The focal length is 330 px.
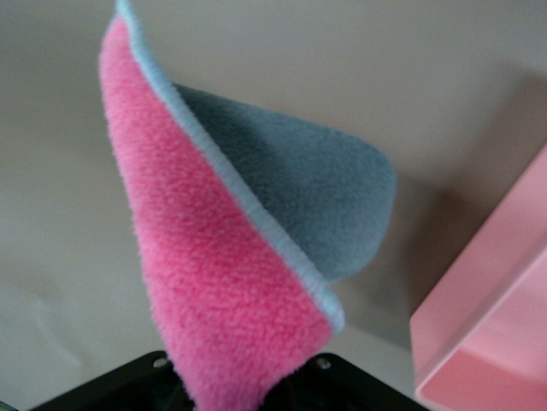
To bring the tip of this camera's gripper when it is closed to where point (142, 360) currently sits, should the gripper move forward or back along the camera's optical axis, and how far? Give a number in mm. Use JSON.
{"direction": "back", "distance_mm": 54}

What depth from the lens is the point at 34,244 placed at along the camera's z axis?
0.477 m

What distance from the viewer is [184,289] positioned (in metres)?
0.099

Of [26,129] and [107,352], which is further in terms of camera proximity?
[107,352]

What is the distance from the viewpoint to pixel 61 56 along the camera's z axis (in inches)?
14.19

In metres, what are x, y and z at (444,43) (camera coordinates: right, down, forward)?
(0.150, -0.146, 0.293)

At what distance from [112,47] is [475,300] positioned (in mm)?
337

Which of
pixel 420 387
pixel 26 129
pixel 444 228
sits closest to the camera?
pixel 420 387

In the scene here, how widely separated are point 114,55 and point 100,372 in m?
0.606

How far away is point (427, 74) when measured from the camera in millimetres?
305

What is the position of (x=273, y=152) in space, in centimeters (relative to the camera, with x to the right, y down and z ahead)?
(-0.1, -2.7, 16.8)

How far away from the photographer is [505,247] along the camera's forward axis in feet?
0.976

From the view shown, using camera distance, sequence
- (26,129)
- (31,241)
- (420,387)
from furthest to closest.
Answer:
(31,241) → (26,129) → (420,387)

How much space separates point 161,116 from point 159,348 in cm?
49.3

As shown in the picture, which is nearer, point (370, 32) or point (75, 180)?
point (370, 32)

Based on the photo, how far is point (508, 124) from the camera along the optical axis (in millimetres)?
308

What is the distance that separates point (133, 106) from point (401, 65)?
269mm

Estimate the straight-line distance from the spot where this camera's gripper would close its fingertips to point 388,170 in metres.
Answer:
0.117

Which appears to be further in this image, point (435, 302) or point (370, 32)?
point (435, 302)

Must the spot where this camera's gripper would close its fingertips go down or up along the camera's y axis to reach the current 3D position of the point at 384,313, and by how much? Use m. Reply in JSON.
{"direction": "down", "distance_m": 0.075}

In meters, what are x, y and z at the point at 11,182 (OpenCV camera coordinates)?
(-0.355, -0.032, 0.441)

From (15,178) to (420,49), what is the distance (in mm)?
509

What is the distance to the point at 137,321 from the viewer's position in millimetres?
500

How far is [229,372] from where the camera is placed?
93 mm

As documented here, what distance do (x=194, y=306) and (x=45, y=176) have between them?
434 mm

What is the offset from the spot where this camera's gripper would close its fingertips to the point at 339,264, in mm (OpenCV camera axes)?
(45, -30, 11)

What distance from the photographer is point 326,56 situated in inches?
12.35
